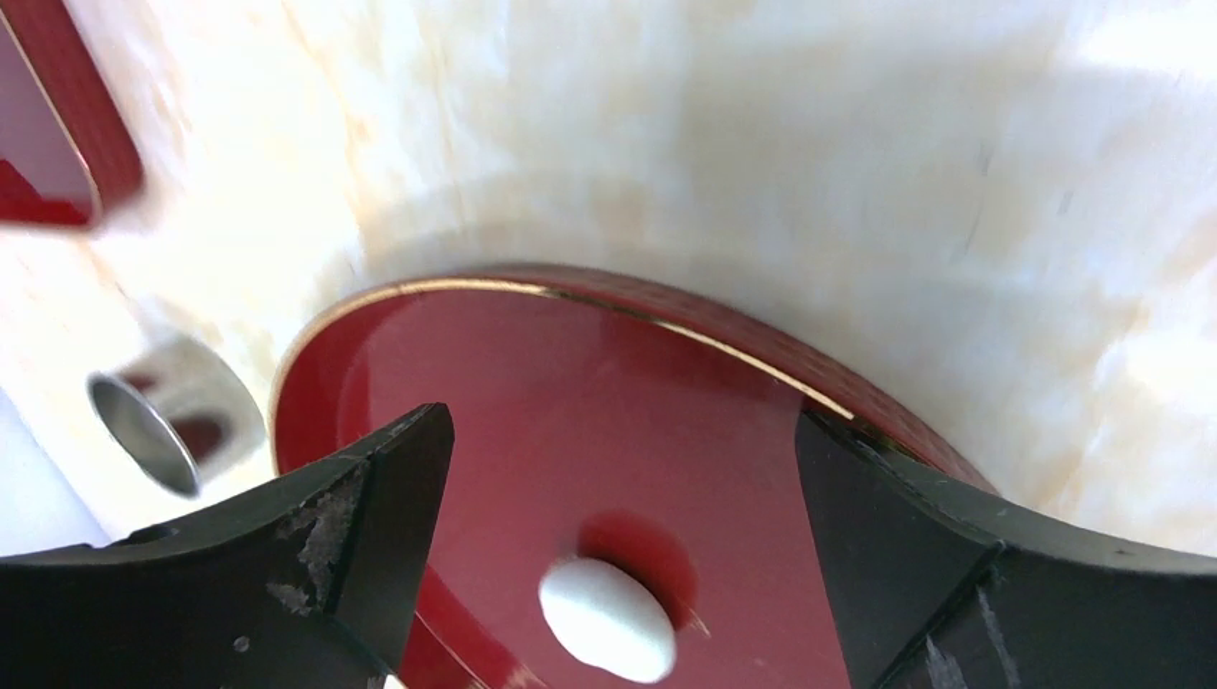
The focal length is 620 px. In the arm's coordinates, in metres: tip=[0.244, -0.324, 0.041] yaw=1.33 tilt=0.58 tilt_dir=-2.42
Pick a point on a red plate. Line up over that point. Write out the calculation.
Red plate: at (623, 394)
Spot straight below the gripper: (654, 383)
Error right in the image ≈ -0.009 m
Error up in the image ≈ -0.007 m
Image right, in the arm's axes = (cos(yaw), sin(yaw)) = (cos(1.33), sin(1.33)) = (0.238, 0.971)
Image up, in the arm's axes = (-sin(yaw), cos(yaw)) = (-0.971, 0.238)
Move = error right × image right + error up × image up = -0.009 × (0.238, 0.971) + (-0.007) × (-0.971, 0.238) = (0.005, -0.010) m
Target = tip + move = (0.244, -0.324) + (0.005, -0.010) = (0.249, -0.334) m
Length of the move = √(0.005² + (-0.010)²) = 0.011 m
Lined up before the move (within 0.02 m)? 0.011 < 0.02, so yes
